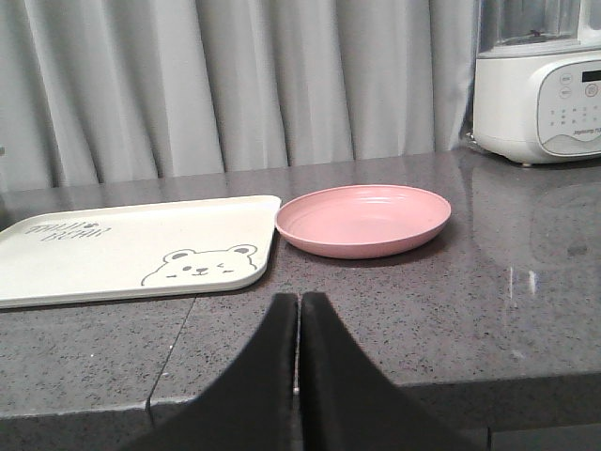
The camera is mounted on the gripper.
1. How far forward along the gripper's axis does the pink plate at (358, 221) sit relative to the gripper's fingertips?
418 millimeters.
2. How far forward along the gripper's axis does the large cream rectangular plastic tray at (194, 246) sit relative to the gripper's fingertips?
391 millimeters.
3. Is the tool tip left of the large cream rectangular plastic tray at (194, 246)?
No.
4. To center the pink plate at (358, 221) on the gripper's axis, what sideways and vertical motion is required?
Right: 74 millimeters; down: 143 millimeters.
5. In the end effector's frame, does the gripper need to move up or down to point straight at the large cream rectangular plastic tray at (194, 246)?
Down.
